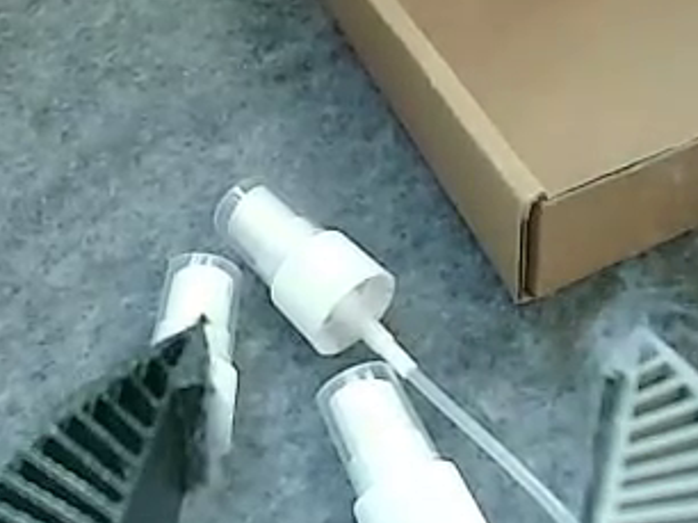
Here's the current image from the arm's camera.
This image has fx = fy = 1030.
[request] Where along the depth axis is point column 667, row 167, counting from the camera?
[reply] 20.8 centimeters from the camera.
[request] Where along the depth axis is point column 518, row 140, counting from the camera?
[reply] 26.1 centimeters from the camera.
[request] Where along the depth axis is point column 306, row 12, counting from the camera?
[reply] 29.5 centimeters from the camera.
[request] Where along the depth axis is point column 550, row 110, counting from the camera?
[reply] 26.4 centimeters from the camera.
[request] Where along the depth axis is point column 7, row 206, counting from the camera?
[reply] 27.0 centimeters from the camera.
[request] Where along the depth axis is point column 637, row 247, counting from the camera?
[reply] 23.7 centimeters from the camera.
